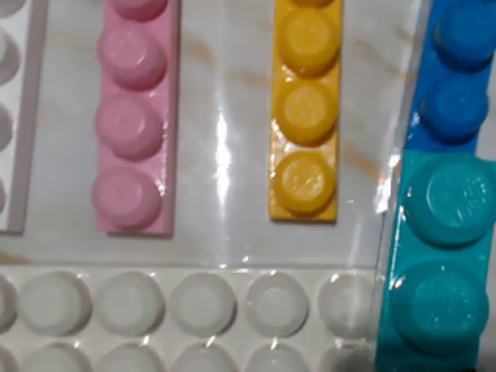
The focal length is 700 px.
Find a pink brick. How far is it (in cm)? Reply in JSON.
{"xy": [138, 42], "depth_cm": 30.0}
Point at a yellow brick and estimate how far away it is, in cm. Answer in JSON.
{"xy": [313, 149], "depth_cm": 31.7}
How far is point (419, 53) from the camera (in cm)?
33.4
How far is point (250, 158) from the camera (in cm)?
33.7
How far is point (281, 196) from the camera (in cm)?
30.3
